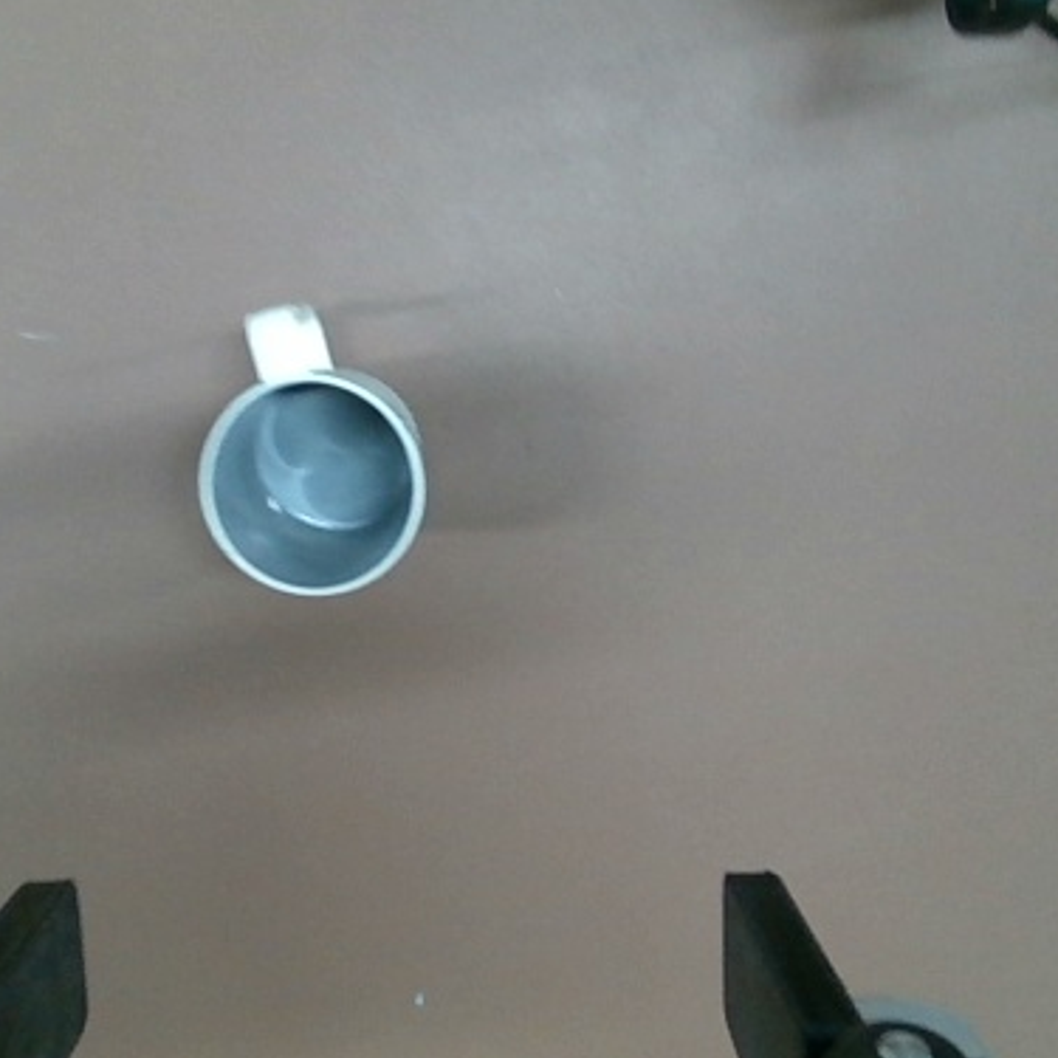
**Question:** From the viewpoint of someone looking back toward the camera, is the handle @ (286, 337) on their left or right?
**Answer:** right

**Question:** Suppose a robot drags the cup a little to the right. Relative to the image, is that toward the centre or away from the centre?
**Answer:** toward the centre

